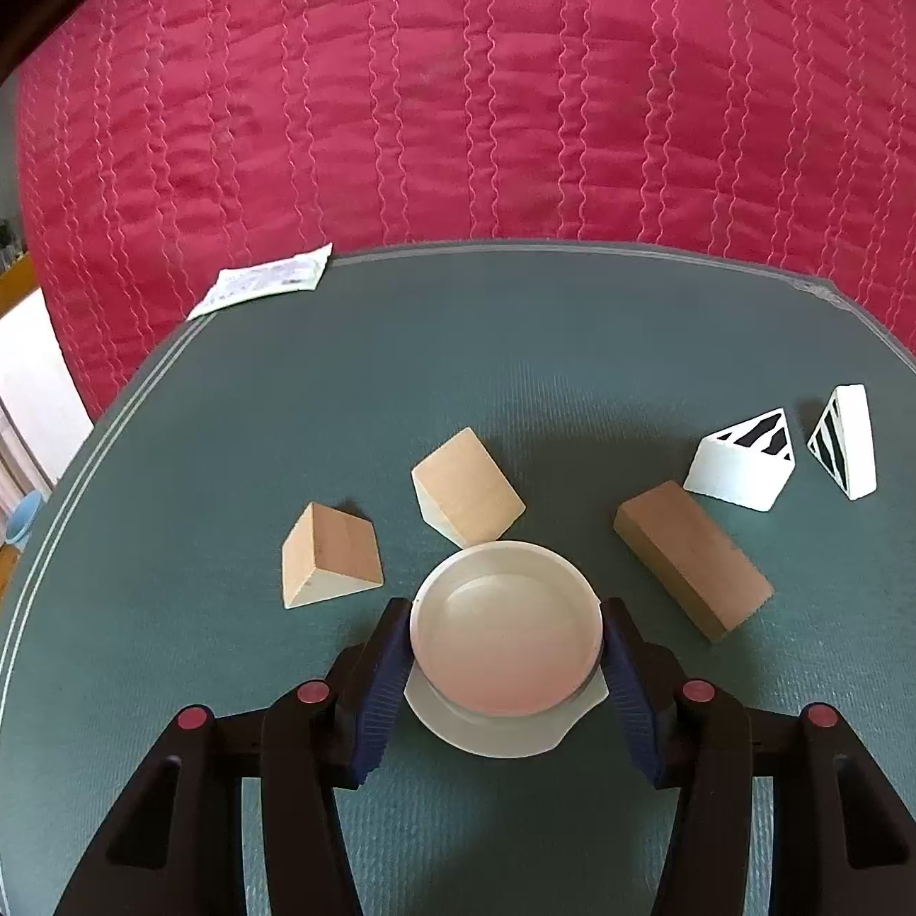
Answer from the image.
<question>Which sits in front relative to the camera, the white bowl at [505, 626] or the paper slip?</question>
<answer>The white bowl</answer>
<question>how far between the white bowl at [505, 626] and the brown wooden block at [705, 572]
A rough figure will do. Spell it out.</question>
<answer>Seven centimetres</answer>
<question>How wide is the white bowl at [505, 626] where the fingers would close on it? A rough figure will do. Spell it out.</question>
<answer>Five centimetres</answer>
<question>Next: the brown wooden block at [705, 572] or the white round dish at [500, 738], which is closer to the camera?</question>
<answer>The white round dish</answer>
